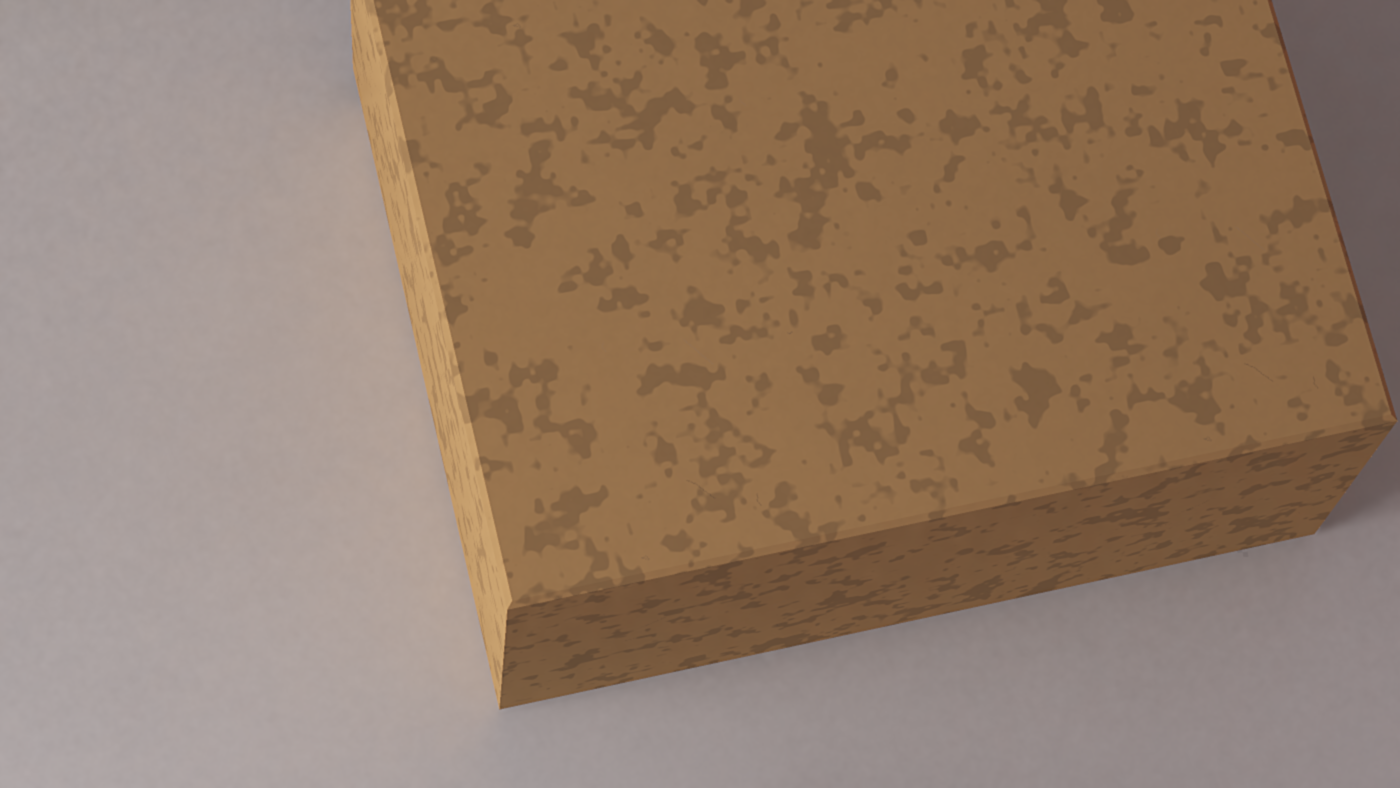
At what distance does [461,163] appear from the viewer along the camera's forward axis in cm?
53.6

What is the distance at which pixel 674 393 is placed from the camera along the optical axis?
0.53 m

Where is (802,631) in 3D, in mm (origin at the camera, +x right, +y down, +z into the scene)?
(14, 32, 567)

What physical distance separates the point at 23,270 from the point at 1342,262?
18.3 cm

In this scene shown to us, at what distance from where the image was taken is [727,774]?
1.866ft

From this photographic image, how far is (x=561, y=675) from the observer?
558 mm

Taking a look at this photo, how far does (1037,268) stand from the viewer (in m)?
0.54

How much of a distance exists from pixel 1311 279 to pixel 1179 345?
20mm

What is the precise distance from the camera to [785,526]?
52.4 centimetres

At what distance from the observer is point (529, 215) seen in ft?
1.75

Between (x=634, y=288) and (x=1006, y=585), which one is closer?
(x=634, y=288)

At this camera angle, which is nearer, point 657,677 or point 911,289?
point 911,289

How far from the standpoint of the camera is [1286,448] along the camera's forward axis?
53.4 centimetres

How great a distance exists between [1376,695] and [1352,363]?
0.06 metres

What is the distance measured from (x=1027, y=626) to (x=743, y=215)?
0.261 feet

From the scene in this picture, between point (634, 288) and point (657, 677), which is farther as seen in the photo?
point (657, 677)

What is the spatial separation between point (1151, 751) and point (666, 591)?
3.27 inches

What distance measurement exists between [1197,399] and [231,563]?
0.14m

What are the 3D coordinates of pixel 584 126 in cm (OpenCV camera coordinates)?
(-1.5, -3.4, 53.9)

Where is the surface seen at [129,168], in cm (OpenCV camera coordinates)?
(-8.0, -3.2, 59.0)

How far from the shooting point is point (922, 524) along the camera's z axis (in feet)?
1.73
